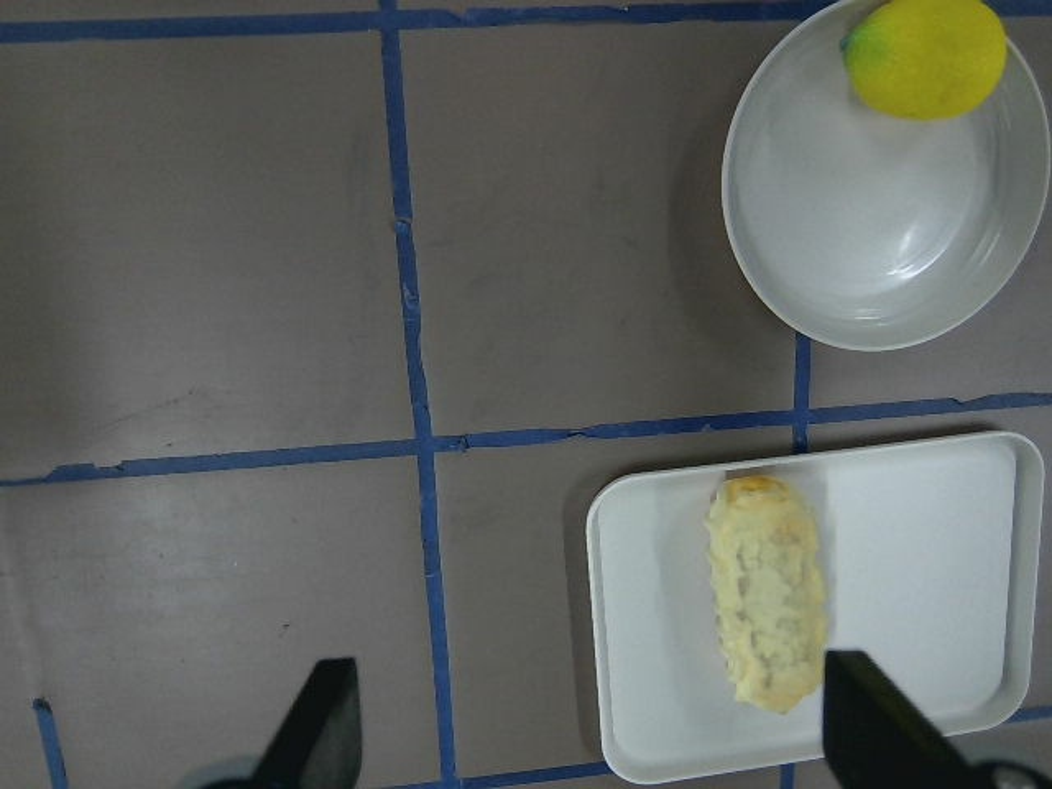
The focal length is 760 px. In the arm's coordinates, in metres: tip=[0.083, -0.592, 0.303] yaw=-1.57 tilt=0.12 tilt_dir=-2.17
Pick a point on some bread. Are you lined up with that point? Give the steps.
Bread: pixel (768, 587)
Where the gripper would land: (501, 411)
Error right in the picture ≈ 0.158 m
Error up in the picture ≈ -0.107 m
Picture right, in the arm's axes = (cos(yaw), sin(yaw)) = (cos(-1.57), sin(-1.57)) = (0.001, -1.000)
Picture up, in the arm's axes = (-sin(yaw), cos(yaw)) = (1.000, 0.001)
Move = error right × picture right + error up × picture up = 0.158 × (0.001, -1.000) + (-0.107) × (1.000, 0.001) = (-0.107, -0.158) m
Target = tip + move = (0.083, -0.592) + (-0.107, -0.158) = (-0.024, -0.750) m
Distance to move = √((-0.107)² + (-0.158)²) = 0.191 m
Lined up (within 0.02 m)? 0.191 ≥ 0.02, so no
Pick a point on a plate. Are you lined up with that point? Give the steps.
Plate: pixel (929, 525)
Where the gripper would land: (501, 411)
Error right in the picture ≈ 0.287 m
Error up in the picture ≈ -0.088 m
Picture right, in the arm's axes = (cos(yaw), sin(yaw)) = (cos(-1.57), sin(-1.57)) = (0.001, -1.000)
Picture up, in the arm's axes = (-sin(yaw), cos(yaw)) = (1.000, 0.001)
Move = error right × picture right + error up × picture up = 0.287 × (0.001, -1.000) + (-0.088) × (1.000, 0.001) = (-0.088, -0.287) m
Target = tip + move = (0.083, -0.592) + (-0.088, -0.287) = (-0.005, -0.879) m
Distance to move = √((-0.088)² + (-0.287)²) = 0.300 m
Lined up (within 0.02 m)? 0.300 ≥ 0.02, so no
